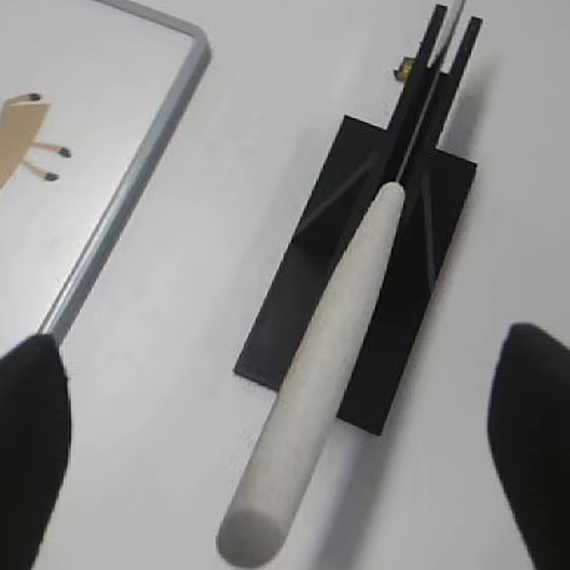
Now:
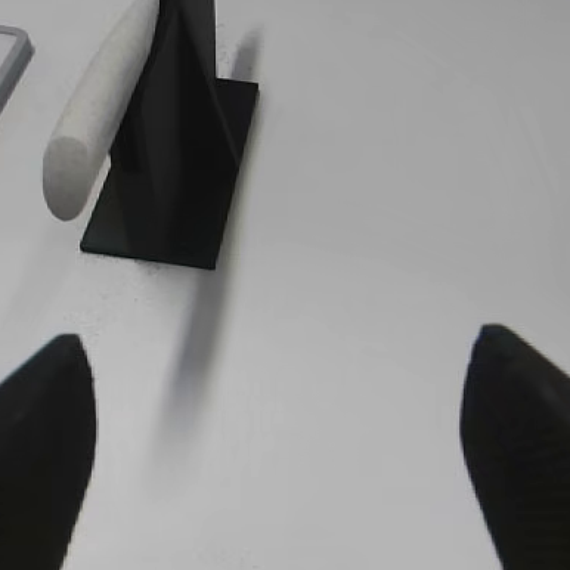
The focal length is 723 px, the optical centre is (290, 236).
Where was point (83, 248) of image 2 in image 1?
[237, 372]
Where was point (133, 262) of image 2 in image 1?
hidden
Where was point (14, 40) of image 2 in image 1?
[190, 44]
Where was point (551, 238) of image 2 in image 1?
out of view
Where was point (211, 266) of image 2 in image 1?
[378, 431]
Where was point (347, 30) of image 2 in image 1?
out of view
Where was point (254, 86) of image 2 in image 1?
[472, 167]
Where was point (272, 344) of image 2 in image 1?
[432, 554]
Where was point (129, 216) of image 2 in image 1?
hidden
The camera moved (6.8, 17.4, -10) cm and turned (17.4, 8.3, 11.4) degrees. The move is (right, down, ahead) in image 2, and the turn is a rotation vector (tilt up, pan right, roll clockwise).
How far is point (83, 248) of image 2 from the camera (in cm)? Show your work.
In image 1: (237, 372)
Lens distortion: small
Without the rotation = (237, 372) rotated by (-17.4, -8.3, -11.4) degrees = (173, 646)
Parallax in y = 646 - 248 = 398 px
Pixels from centre = 646 - 236 = 410 px
Depth = (focal length · move down - pixels from centre · move ahead) / parallax = (723 · 17.4 - 410 · (-10)) / 398 = (12580.2 - (-4100)) / 398 = 16680.2 / 398 = 41.9 cm
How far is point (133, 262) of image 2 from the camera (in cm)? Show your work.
In image 1: hidden, so can't triangulate
Estimated depth ≈ 41.6 cm
